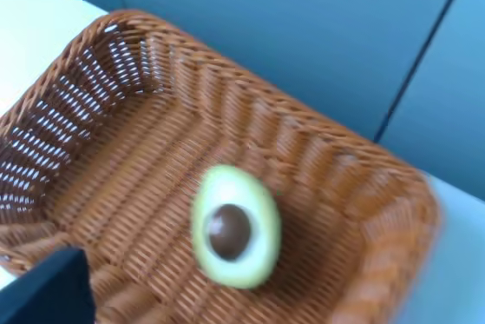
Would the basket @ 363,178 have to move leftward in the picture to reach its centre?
Yes
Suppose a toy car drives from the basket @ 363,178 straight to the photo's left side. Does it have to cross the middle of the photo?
Yes
